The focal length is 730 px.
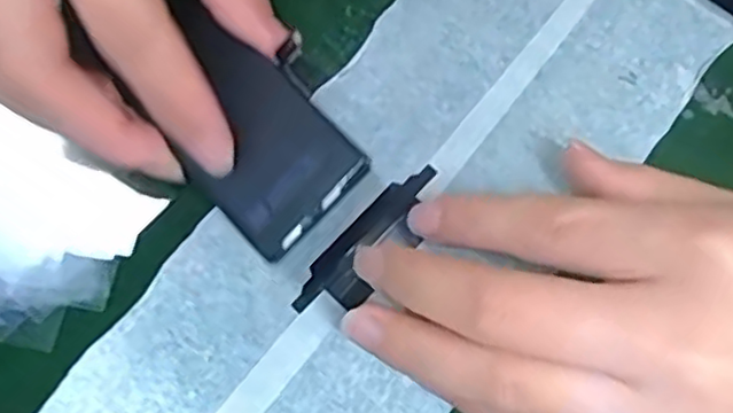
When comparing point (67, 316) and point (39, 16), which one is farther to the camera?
point (67, 316)

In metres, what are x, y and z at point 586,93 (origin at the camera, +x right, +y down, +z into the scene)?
(0.068, -0.035, 0.217)

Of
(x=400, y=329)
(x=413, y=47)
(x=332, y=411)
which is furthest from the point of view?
(x=413, y=47)

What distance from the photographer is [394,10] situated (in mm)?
231

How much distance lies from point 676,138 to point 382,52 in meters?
0.094

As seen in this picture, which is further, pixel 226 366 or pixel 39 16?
pixel 226 366

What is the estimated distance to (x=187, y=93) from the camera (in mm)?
190

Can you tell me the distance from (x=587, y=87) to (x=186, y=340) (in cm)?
14.1

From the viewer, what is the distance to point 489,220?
0.602 ft

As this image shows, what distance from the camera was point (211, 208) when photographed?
0.735 feet

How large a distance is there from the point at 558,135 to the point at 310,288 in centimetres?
8.7

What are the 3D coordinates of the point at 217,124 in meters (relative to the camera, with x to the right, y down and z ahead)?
(-0.038, -0.022, 0.196)

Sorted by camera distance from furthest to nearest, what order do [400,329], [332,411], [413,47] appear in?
[413,47], [332,411], [400,329]

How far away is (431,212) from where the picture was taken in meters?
0.196

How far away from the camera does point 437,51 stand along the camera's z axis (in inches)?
8.92

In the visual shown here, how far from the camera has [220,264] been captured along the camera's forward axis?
0.220 m

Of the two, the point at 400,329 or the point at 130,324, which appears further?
the point at 130,324

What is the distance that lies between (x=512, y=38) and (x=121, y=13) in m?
0.113

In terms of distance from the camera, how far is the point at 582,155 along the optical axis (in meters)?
0.195

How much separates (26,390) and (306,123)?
0.357ft

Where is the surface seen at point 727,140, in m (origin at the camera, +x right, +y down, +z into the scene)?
(0.109, -0.020, 0.207)

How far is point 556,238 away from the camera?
16.9 cm

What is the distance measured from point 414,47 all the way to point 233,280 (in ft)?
0.295
